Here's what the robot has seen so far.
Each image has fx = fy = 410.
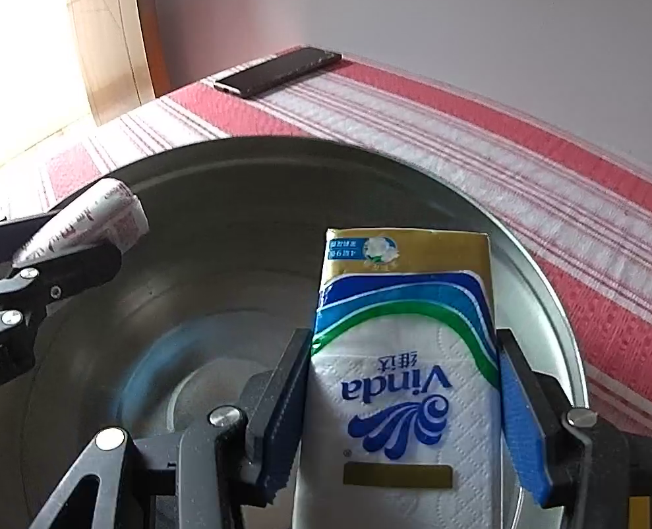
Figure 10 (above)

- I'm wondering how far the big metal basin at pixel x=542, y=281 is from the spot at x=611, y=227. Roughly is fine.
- 7 inches
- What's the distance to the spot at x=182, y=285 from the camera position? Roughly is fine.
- 9 inches
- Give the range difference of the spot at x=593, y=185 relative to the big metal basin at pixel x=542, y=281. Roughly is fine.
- 6 inches
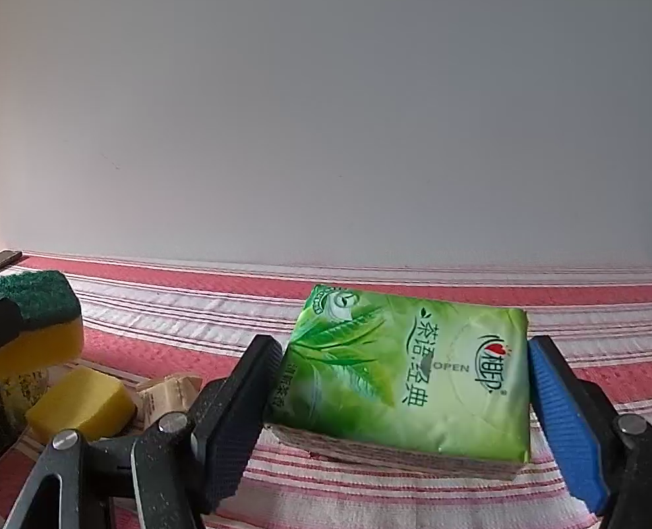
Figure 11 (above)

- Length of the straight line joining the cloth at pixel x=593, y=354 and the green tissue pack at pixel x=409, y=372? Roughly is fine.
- 11 inches
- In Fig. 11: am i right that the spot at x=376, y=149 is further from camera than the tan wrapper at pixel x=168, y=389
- yes
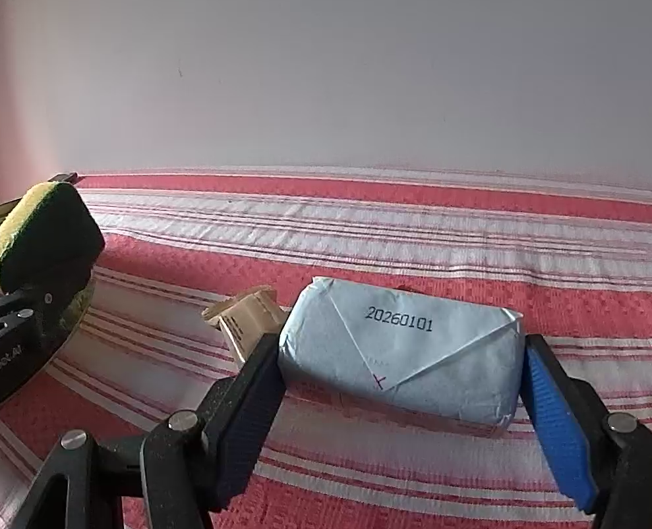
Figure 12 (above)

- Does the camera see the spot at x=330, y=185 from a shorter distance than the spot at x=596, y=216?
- no
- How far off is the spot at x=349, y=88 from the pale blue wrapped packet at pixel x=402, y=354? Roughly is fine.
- 16 inches
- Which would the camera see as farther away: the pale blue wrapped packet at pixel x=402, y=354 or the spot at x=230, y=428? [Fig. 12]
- the pale blue wrapped packet at pixel x=402, y=354
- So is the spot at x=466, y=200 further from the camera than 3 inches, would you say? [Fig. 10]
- yes
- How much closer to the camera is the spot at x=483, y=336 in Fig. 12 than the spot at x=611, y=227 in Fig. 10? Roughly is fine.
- 5 inches
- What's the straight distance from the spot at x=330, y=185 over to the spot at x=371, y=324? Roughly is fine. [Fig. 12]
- 14 inches
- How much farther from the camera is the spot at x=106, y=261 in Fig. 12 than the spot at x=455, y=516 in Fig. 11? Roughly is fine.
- 7 inches
